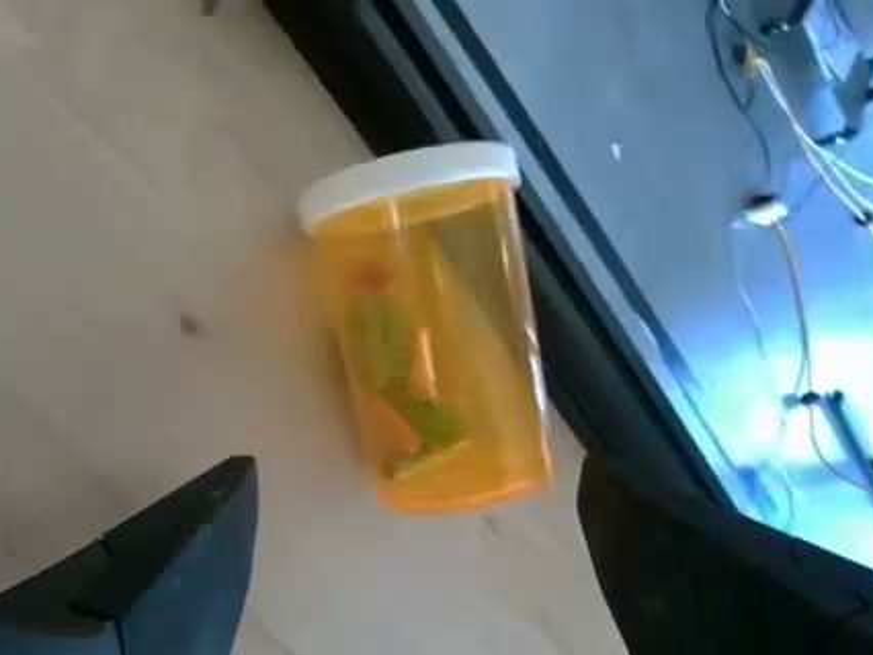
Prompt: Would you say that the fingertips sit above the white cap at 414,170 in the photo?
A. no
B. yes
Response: A.

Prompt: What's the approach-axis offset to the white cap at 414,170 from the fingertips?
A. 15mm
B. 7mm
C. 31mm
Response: C.

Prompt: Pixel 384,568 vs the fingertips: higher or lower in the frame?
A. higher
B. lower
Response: B.

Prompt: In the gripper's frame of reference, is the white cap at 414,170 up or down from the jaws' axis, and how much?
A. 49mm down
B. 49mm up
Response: B.

